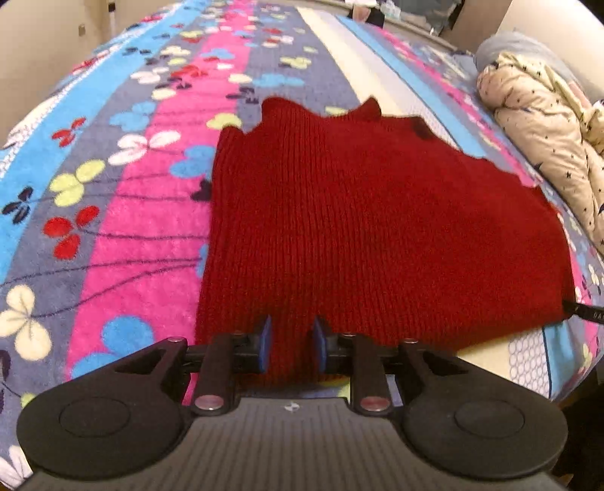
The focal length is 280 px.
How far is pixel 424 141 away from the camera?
34.0 centimetres

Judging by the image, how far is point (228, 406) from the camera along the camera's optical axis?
0.06 metres

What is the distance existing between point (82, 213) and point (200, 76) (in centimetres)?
32.6

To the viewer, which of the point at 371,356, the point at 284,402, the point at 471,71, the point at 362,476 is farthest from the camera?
the point at 471,71

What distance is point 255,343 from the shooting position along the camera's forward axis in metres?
0.10

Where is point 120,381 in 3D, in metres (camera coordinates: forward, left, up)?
(0.060, 0.047, -0.035)

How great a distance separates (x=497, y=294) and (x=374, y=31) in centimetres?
143.3

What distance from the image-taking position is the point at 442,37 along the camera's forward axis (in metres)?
1.56

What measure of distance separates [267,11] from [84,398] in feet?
4.28

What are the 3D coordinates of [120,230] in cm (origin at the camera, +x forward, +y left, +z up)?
(20.9, 14.9, 1.9)

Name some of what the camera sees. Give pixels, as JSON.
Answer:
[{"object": "dark red knitted garment", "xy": [359, 226]}]

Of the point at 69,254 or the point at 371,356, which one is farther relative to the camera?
the point at 69,254

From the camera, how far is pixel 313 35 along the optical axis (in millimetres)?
690

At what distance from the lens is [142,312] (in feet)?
0.59

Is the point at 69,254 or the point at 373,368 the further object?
the point at 69,254

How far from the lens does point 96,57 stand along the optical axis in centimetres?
40.2

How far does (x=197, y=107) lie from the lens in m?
0.33

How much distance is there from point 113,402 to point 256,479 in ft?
0.13
